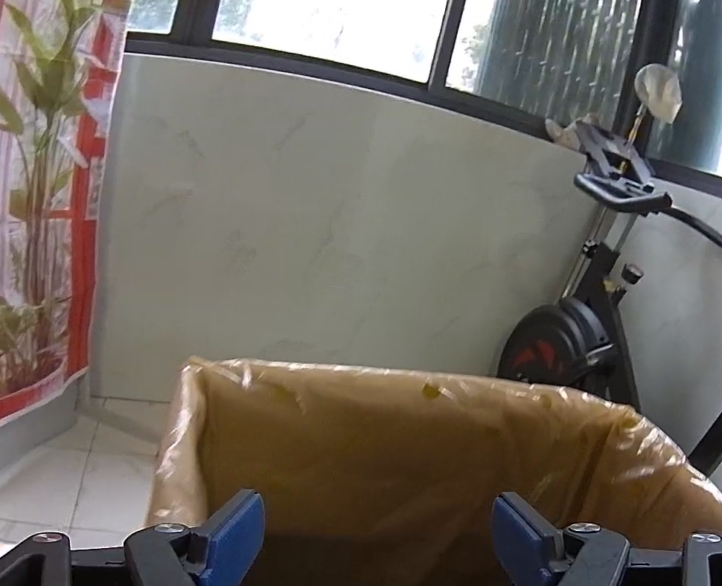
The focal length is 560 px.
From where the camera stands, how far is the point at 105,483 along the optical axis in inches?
43.59

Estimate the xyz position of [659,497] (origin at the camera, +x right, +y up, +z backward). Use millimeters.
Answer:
(179, -117, -280)

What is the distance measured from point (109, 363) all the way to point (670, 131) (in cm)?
186.8

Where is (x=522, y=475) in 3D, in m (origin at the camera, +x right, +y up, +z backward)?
(0.102, -0.114, -0.325)

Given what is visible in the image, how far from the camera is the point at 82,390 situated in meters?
1.273

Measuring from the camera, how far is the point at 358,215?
59.41 inches

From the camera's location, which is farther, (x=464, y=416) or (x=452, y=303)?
(x=452, y=303)

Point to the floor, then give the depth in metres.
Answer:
[36, 471], 1.066 metres

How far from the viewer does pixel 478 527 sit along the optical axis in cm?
32.2

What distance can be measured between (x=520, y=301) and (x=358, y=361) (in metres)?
0.542

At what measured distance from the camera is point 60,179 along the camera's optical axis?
994 mm

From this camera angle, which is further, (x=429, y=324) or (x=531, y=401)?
(x=429, y=324)

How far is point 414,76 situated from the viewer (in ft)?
5.113

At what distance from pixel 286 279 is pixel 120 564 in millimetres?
1444

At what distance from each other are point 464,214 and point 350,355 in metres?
0.528

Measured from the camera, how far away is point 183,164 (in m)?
1.362

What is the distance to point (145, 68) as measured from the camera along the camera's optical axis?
127.3 cm

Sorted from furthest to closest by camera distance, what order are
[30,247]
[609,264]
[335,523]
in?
[609,264] → [30,247] → [335,523]
